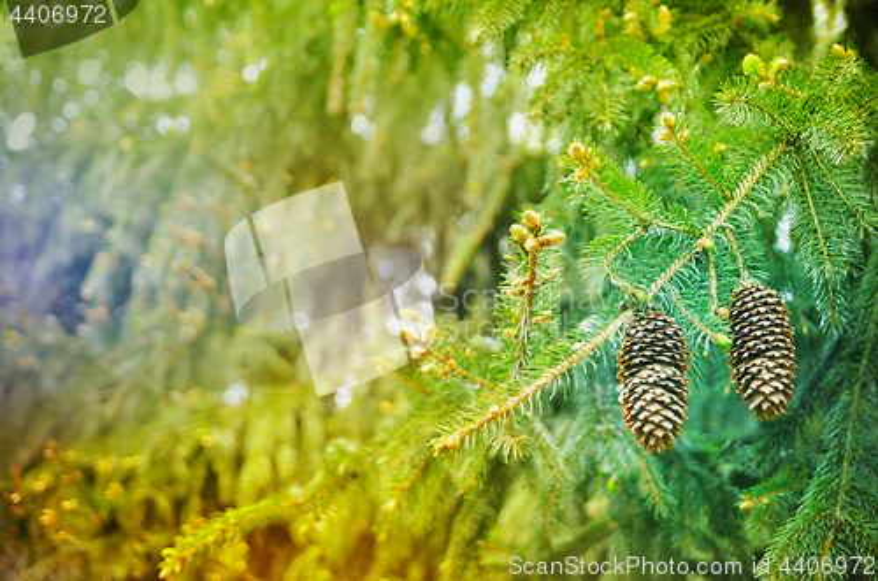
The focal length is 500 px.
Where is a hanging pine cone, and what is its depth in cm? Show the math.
Position in the image: (654, 380)
Edges: (652, 308), (657, 451)
Size in the image = √((657 - 652)² + (451 - 308)²) = 143 px
True size ≈ 9.5 cm
Depth = focal length · true size / size in the image = 500 · 9.5 / 143 = 33.2 cm
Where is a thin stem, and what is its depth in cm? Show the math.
Position in the image: (822, 246)
Edges: (799, 167), (836, 323)
Size in the image = √((836 - 799)² + (323 - 167)²) = 160 px
True size ≈ 13.2 cm
Depth = focal length · true size / size in the image = 500 · 13.2 / 160 = 41.2 cm
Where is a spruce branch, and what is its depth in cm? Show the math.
Position in the image: (529, 388)
Edges: (434, 451), (631, 316)
Size in the image = √((631 - 434)² + (451 - 316)²) = 239 px
True size ≈ 15.2 cm
Depth = focal length · true size / size in the image = 500 · 15.2 / 239 = 31.8 cm
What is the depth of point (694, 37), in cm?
55.2
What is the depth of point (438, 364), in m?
0.421
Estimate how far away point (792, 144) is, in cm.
40.4
